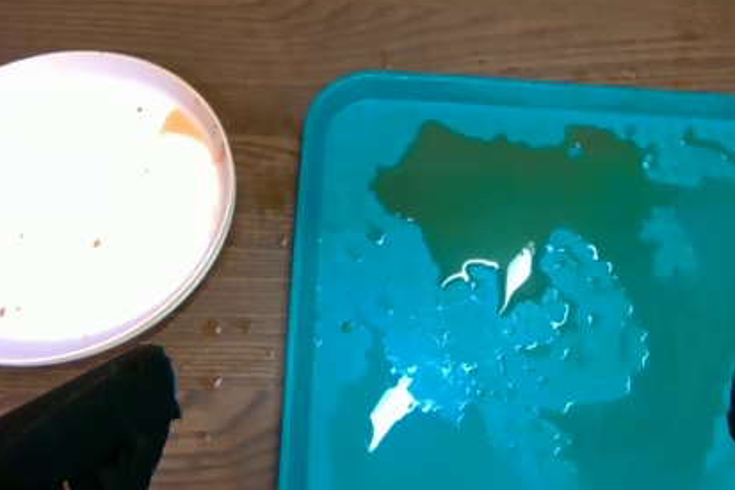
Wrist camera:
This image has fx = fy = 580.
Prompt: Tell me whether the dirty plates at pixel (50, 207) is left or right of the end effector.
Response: left

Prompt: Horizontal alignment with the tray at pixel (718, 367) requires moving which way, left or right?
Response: right

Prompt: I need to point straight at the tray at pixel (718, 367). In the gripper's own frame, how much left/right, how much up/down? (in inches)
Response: right: 6.8 inches, then down: 8.1 inches

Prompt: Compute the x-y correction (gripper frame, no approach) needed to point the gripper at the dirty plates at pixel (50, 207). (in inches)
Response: left: 9.3 inches, then down: 3.8 inches

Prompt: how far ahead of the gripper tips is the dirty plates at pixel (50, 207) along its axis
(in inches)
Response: 8.8 inches

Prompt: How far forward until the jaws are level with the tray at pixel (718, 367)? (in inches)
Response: 8.2 inches

